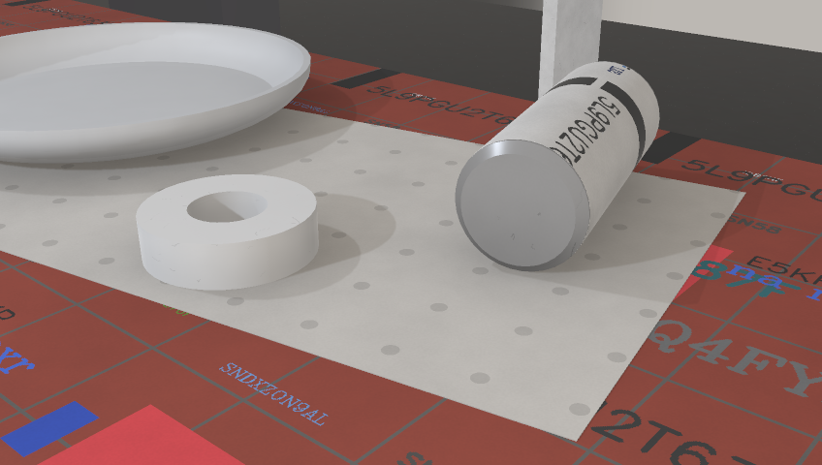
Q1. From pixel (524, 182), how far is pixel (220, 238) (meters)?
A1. 0.114

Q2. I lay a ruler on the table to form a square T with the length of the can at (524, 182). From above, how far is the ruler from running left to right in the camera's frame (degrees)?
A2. 25

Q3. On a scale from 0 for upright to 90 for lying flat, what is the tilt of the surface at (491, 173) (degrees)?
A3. 0

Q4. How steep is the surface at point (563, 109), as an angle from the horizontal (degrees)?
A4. 5

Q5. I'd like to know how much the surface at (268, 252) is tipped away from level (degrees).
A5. 90

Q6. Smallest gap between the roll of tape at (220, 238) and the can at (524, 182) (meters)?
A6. 0.056

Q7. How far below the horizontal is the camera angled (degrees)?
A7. 25

